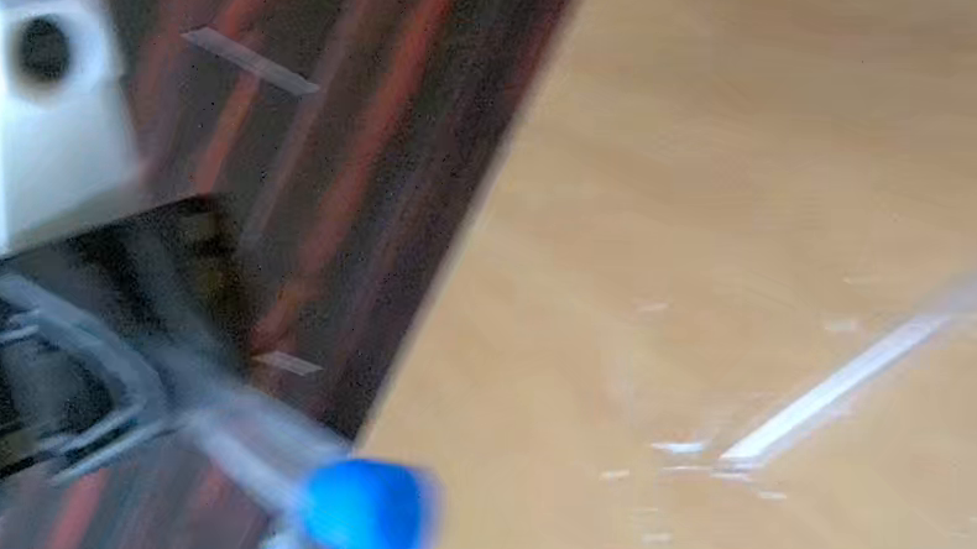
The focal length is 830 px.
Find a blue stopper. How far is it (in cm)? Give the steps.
Pixel: (369, 511)
Opposite edges: (303, 500), (432, 526)
Apparent size = √((432 - 303)² + (526 - 500)²) = 132 px
True size ≈ 2.3 cm
Distance from the camera = focal length × true size / apparent size = 830 × 2.3 / 132 = 14.5 cm
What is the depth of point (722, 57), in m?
0.520
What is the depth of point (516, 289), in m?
0.636
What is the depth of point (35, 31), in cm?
24.6
